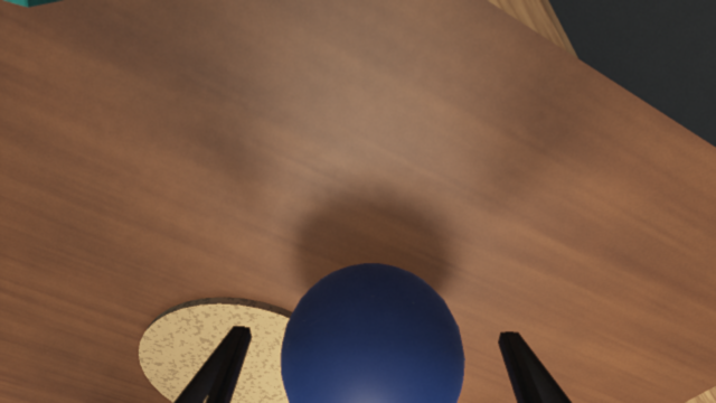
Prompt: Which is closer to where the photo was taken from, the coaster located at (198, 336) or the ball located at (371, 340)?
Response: ball

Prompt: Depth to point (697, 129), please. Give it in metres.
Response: 1.027

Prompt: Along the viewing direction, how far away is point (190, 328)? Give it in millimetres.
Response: 178

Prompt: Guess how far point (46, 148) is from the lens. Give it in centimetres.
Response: 13.5

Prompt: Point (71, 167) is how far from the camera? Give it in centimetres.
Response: 13.9

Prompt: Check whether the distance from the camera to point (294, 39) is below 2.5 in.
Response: no

